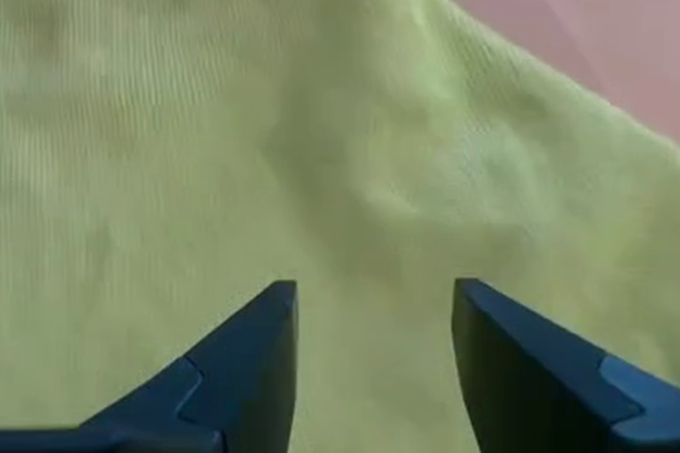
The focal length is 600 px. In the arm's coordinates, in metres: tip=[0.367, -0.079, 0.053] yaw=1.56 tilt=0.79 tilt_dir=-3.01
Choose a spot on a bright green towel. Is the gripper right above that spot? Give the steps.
Bright green towel: pixel (140, 107)
Where the gripper would land: (386, 351)
Offset right in the image ≈ -0.072 m
Offset up in the image ≈ 0.075 m
Image right, in the arm's axes = (cos(yaw), sin(yaw)) = (cos(1.56), sin(1.56)) = (0.011, 1.000)
Image up, in the arm's axes = (-sin(yaw), cos(yaw)) = (-1.000, 0.011)
Move = offset right × image right + offset up × image up = -0.072 × (0.011, 1.000) + 0.075 × (-1.000, 0.011) = (-0.076, -0.071) m
New position = tip + move = (0.367, -0.079) + (-0.076, -0.071) = (0.291, -0.150) m
Length of the move = √((-0.076)² + (-0.071)²) = 0.104 m
Lined up (within 0.02 m)? 0.104 ≥ 0.02, so no
